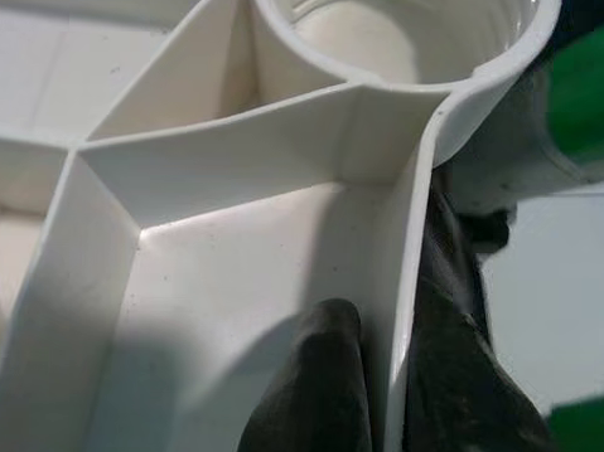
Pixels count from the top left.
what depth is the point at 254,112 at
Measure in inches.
around 3.8 inches

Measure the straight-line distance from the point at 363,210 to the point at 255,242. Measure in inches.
around 1.1 inches

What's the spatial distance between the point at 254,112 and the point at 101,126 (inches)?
around 1.9 inches

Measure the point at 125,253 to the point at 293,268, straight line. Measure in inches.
around 1.6 inches

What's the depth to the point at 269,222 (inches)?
around 5.0 inches

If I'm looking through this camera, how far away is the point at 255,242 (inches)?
around 4.9 inches

